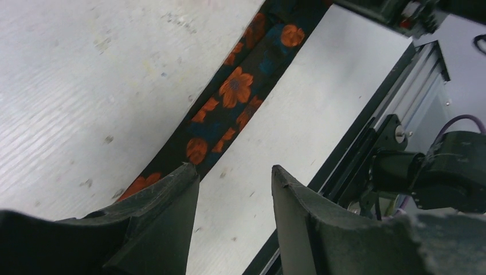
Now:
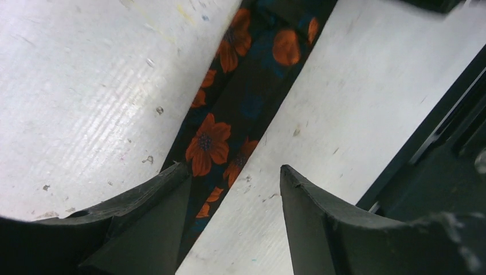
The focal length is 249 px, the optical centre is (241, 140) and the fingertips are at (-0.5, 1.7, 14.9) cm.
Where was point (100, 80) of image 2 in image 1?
[58, 103]
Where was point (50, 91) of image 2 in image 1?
[1, 105]
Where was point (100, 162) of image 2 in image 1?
[32, 180]
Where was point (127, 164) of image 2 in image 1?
[63, 185]
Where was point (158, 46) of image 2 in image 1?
[120, 87]
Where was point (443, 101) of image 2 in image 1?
[325, 165]
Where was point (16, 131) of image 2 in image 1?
out of view
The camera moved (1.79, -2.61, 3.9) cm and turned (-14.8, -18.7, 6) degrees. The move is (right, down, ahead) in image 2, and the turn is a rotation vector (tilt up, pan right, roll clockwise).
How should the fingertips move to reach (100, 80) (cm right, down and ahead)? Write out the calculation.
In image 1: (58, 103)
Lens distortion: small
With the camera's turn undone = (58, 103) rotated by (14.8, 18.7, -6) degrees = (150, 59)
Parallax in x = 150 - 100 = 50 px
Pixels from centre = 150 - 241 = -91 px
Depth = (focal length * move right - pixels from centre * move ahead) / parallax = (249 * 1.79 - (-91) * 3.9) / 50 = (445.71 - (-354.9)) / 50 = 800.61 / 50 = 16.0 cm
Right of the camera = (x - centre x) * depth / focal length = (100 - 241) * 16.0 / 249 = -9.1 cm
Down from the camera = (y - centre y) * depth / focal length = (80 - 140) * 16.0 / 249 = -3.9 cm
Offset = (right, down, depth) - fingertips = (-9.1, -3.9, 16.0) - (-0.5, 1.7, 14.9) = (-8.6, -5.6, 1.1) cm
If I closed now, would that point be between the fingertips? no
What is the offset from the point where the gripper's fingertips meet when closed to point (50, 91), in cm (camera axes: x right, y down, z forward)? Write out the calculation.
In image 1: (1, 105)
Lens distortion: small
With the camera's turn undone = (1, 105) rotated by (14.8, 18.7, -6) degrees = (111, 68)
Parallax in x = 111 - 50 = 61 px
Pixels from centre = 111 - 241 = -130 px
Depth = (focal length * move right - pixels from centre * move ahead) / parallax = (249 * 1.79 - (-130) * 3.9) / 61 = (445.71 - (-507)) / 61 = 952.71 / 61 = 15.6 cm
Right of the camera ~ -12.2 cm
Down from the camera ~ -3.1 cm
Offset = (right, down, depth) - fingertips = (-12.2, -3.1, 15.6) - (-0.5, 1.7, 14.9) = (-11.7, -4.8, 0.7) cm
If I closed now, would that point be between the fingertips? no
